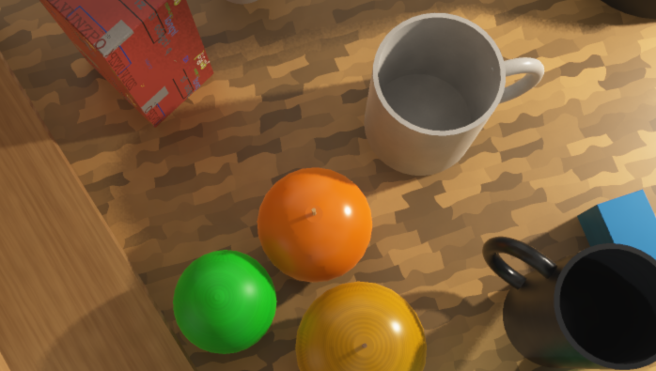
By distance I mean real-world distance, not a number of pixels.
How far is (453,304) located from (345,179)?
0.391 ft

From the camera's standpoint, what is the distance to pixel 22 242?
0.47 m

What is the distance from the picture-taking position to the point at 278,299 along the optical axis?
47.4 centimetres

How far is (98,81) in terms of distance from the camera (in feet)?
1.69

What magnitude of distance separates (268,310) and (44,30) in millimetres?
288

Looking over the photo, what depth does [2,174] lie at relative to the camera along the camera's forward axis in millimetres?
481

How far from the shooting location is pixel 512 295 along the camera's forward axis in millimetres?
458

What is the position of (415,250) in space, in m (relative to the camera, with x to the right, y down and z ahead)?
(0.062, 0.046, 0.484)

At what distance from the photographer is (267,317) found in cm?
42.6

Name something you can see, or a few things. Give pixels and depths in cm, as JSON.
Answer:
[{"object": "box", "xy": [129, 32], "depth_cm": 38.9}, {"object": "mug", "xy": [437, 91], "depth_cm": 50.9}, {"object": "ball", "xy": [225, 301], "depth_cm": 40.8}]

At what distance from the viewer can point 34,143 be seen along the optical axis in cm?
48.7

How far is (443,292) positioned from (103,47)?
0.27m

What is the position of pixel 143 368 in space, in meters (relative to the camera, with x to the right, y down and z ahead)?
(-0.123, 0.122, 0.449)

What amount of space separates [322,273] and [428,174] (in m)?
0.12

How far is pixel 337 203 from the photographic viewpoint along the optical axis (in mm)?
422
